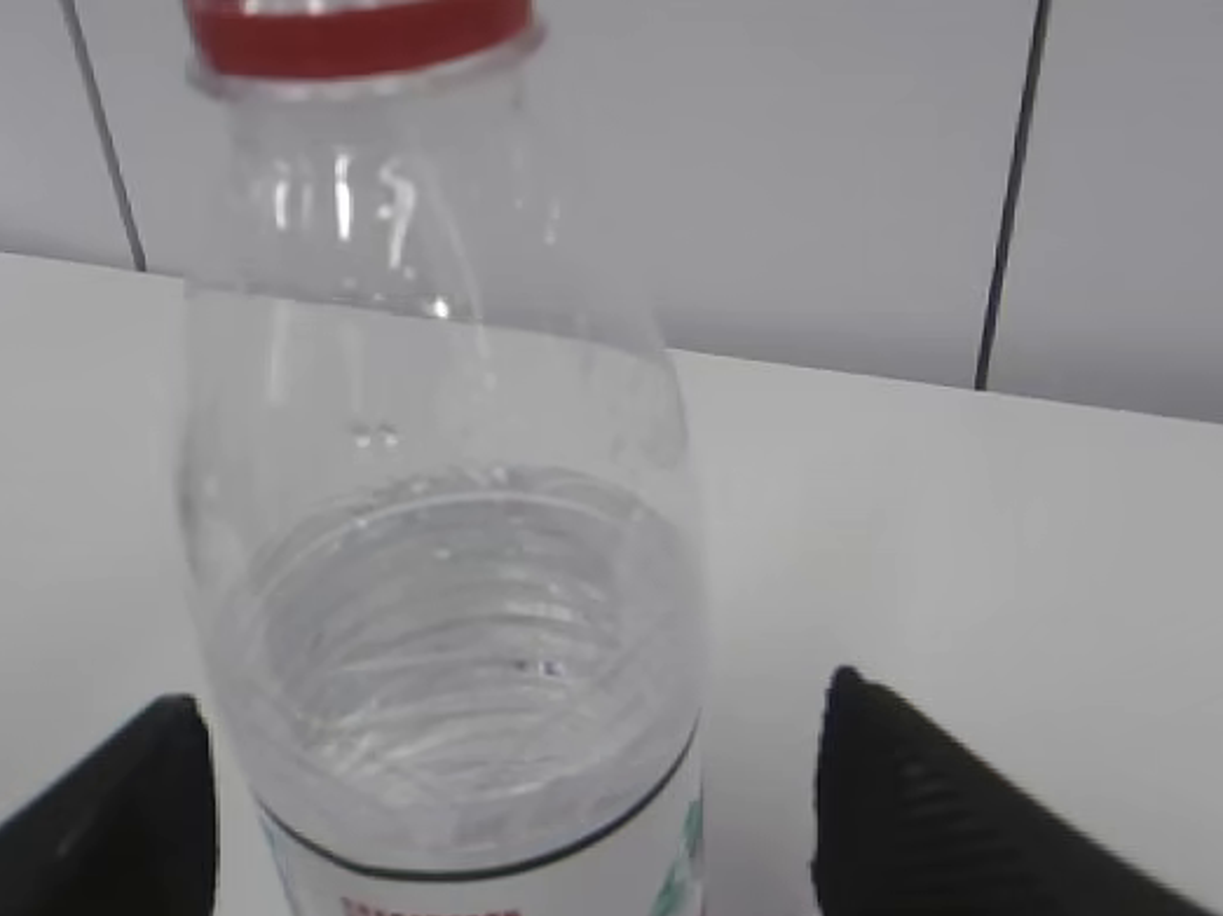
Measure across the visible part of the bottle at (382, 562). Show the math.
True span ~ 17.3 cm
Opposite edges: (191, 564), (697, 559)
Apparent span = sqrt((697 - 191)**2 + (564 - 559)**2) = 506 px
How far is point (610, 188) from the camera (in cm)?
47.6
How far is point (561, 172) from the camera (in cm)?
48.0
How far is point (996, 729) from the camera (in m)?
0.308
